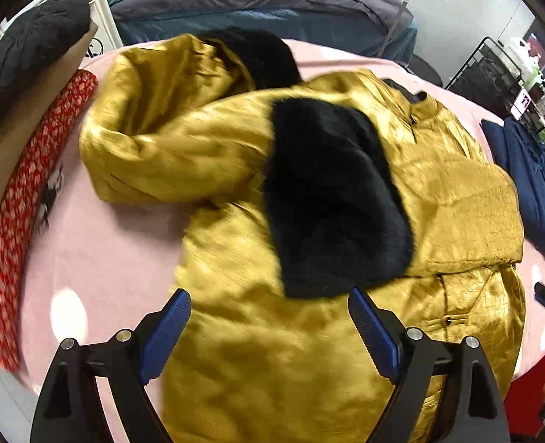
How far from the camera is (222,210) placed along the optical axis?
18.9 centimetres

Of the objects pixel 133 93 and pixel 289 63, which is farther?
pixel 289 63

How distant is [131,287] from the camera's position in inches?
7.10

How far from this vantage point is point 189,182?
0.527 feet

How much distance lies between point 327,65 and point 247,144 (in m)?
0.284

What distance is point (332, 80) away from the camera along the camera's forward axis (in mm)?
226

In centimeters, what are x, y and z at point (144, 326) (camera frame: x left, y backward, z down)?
(5.0, -7.1, 4.1)

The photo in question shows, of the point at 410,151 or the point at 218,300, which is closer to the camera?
the point at 218,300

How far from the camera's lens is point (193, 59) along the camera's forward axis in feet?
0.575

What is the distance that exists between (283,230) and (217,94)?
157 mm

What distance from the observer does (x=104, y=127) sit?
129mm

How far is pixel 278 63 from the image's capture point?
21.3 cm

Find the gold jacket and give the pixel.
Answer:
(234,332)

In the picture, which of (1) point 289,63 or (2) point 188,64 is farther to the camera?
(1) point 289,63

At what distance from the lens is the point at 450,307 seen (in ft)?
0.538

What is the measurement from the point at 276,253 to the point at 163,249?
0.110 meters

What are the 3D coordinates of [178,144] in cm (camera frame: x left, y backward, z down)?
(6.7, -14.4, -5.5)

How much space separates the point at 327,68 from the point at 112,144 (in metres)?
0.346

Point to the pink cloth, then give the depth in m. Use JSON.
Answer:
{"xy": [116, 244], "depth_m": 0.192}
